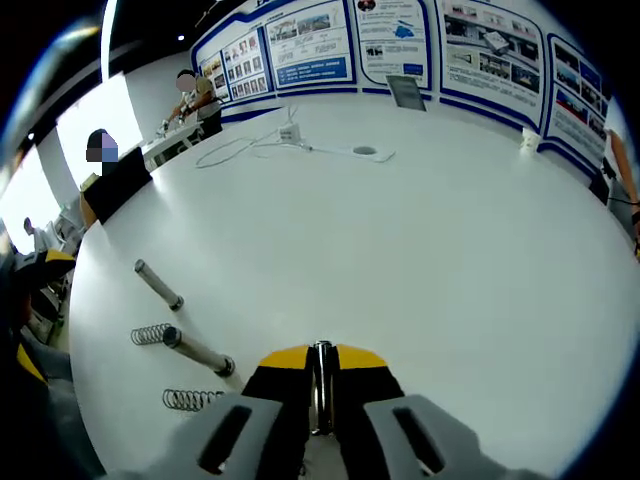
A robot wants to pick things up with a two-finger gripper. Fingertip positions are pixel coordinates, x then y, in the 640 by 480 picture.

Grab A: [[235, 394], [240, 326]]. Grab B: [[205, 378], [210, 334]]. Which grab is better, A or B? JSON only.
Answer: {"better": "B", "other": "misses"}

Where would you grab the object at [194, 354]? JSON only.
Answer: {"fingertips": [[198, 387], [208, 325]]}

